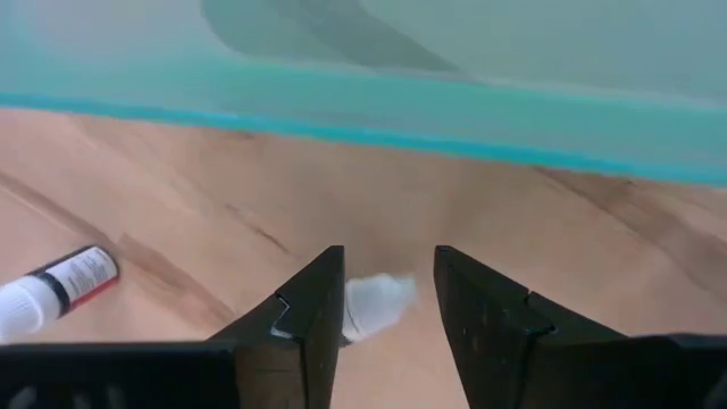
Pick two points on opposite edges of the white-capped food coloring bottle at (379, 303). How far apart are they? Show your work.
True size ≈ 2.0 cm
Edges: (378, 332), (381, 274)
Size in pixels = √((381 − 378)² + (332 − 274)²) = 58 px
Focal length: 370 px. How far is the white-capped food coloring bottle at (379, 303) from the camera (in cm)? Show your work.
Distance from the camera = focal length × true size / size in pixels = 370 × 2.0 / 58 = 12.8 cm
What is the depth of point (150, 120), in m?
0.122
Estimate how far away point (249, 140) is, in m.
0.117
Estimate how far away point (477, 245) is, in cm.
11.2
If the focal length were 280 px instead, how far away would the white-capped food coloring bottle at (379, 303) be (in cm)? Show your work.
Distance from the camera = focal length × true size / size in pixels = 280 × 2.0 / 58 = 9.7 cm
